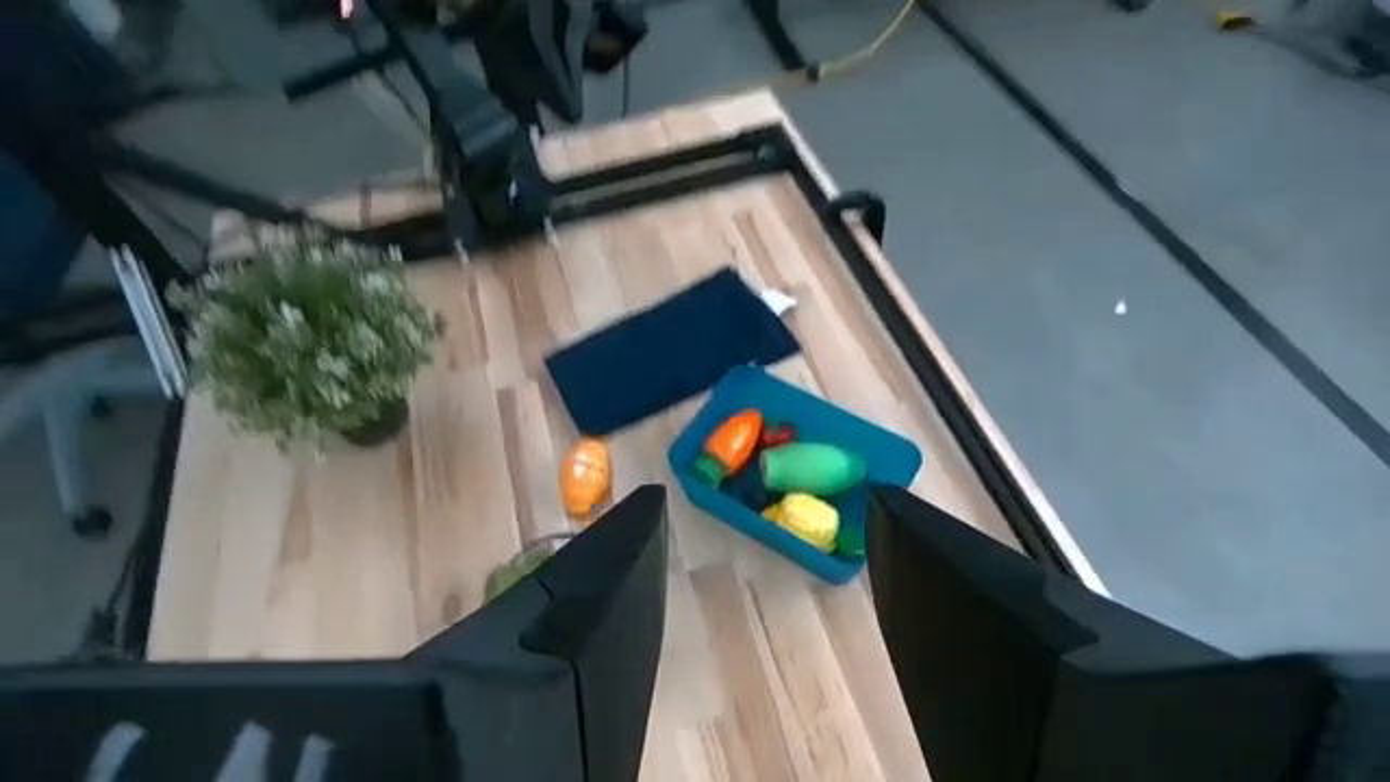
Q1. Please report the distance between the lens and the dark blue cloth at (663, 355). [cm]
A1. About 72 centimeters.

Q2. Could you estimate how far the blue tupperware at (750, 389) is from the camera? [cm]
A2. About 65 centimeters.

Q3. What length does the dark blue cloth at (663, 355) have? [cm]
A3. About 23 centimeters.

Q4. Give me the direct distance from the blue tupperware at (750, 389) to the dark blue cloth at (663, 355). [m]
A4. About 0.12 meters.

